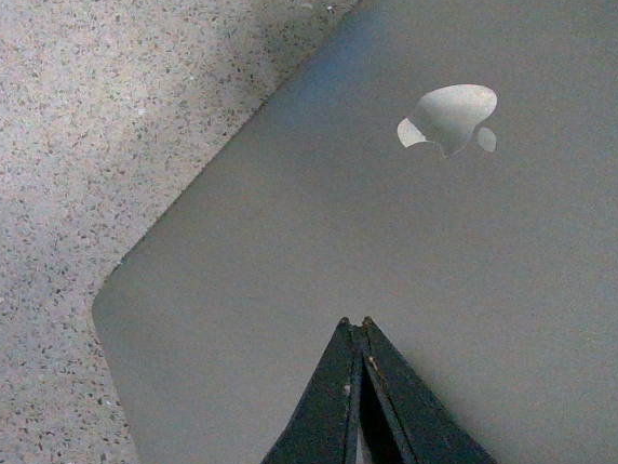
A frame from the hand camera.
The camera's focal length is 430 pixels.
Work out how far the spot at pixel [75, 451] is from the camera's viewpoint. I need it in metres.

0.189 m.

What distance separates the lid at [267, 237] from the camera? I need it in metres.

I'd say 0.194 m.

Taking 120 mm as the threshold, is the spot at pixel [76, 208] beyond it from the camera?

yep

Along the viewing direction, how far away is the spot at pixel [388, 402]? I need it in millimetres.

72 mm from the camera.

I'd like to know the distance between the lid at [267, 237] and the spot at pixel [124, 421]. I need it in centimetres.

Estimated: 10.4 cm.

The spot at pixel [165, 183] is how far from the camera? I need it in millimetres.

Its depth is about 216 mm.

